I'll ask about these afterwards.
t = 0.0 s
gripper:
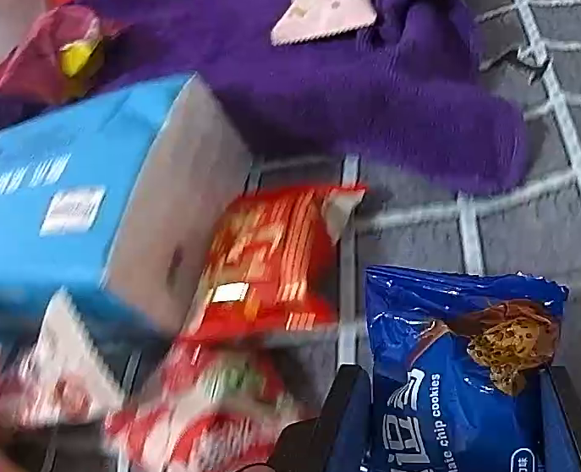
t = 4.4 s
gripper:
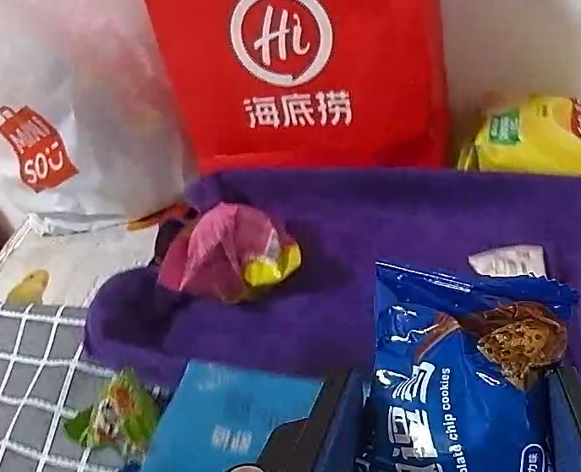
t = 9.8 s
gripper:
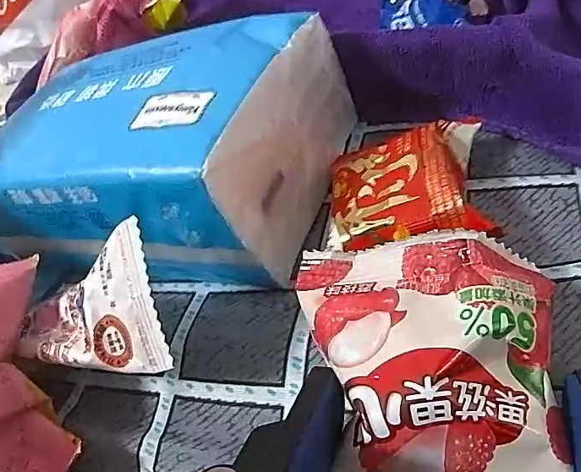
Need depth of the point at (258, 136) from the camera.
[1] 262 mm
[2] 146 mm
[2] 146 mm

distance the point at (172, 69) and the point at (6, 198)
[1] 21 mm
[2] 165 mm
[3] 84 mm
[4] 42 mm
[3] 84 mm

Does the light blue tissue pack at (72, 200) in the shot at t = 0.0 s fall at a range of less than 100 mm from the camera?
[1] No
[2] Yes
[1] No

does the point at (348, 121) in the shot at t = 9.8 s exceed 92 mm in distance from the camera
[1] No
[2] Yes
[2] Yes

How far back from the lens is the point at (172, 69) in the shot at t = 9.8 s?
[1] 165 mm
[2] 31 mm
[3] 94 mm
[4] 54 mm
[1] 165 mm

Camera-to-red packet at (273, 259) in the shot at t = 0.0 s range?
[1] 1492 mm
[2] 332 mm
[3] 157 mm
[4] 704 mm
[3] 157 mm

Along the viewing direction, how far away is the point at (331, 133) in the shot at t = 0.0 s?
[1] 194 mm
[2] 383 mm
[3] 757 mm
[1] 194 mm

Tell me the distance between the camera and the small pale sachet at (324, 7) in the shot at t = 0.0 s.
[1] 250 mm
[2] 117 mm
[1] 250 mm

